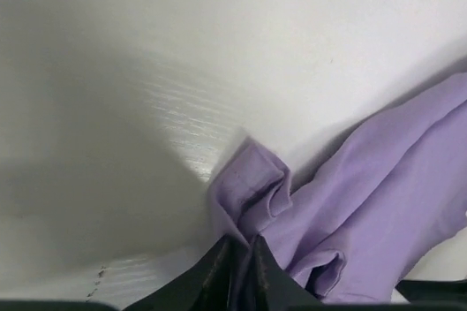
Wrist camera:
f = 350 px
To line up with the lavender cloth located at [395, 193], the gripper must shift right.
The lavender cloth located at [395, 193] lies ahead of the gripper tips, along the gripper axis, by 62 millimeters.
